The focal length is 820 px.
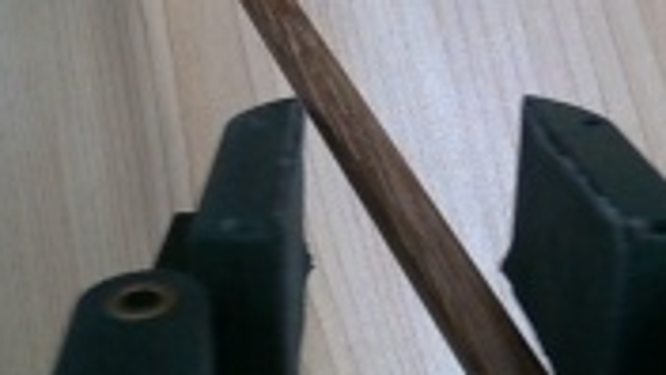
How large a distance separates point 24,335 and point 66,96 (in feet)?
0.18

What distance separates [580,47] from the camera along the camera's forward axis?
20.4 centimetres

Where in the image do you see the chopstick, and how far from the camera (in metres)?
(372,179), 0.087 metres

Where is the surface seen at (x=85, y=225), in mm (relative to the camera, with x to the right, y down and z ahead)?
(-57, 8, 189)

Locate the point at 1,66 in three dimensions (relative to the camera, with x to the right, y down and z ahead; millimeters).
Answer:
(-78, -29, 193)

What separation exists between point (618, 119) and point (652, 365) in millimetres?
137

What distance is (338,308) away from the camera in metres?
0.19

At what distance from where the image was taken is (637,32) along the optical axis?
20.6cm

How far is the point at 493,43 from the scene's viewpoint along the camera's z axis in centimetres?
20.3

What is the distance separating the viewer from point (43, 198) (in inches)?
7.45

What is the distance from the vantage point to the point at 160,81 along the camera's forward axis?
19.6 centimetres

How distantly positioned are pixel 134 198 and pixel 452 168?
0.07 metres

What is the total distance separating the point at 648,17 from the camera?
8.14 inches

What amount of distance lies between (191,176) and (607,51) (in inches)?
4.24

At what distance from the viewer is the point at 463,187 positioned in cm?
19.7
